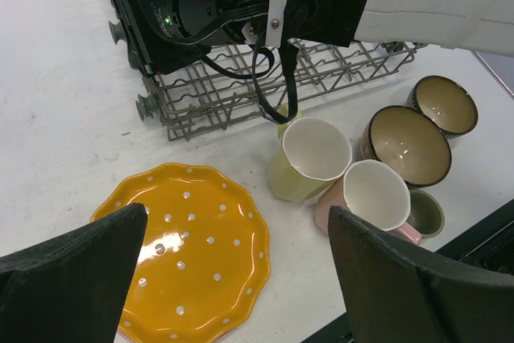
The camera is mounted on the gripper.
Query: Which is the closer of the orange dotted plate seen at (x=200, y=275) and the pink mug seen at (x=369, y=192) to the gripper's fingertips?
Result: orange dotted plate
Query: Looking at this image, is the gripper to the left of the rack seen at (x=198, y=101)? Yes or no?
Result: no
Query: If someone slid the pale yellow mug seen at (x=312, y=155) over to the orange dotted plate seen at (x=200, y=275), would it travel up or down in the frame?
Result: down
Query: To be placed on the rack seen at (x=198, y=101), does the pink mug seen at (x=369, y=192) have to go down or up in the frame?
Result: up
Query: To reach the pale yellow mug seen at (x=312, y=155), which way would the orange dotted plate seen at (x=200, y=275) need to slide across the image, right or left?
Result: right
Query: Hey, if I nudge the gripper 10 centimetres forward, are the fingertips going to end up past the rack seen at (x=198, y=101)? Yes or no?
Result: no
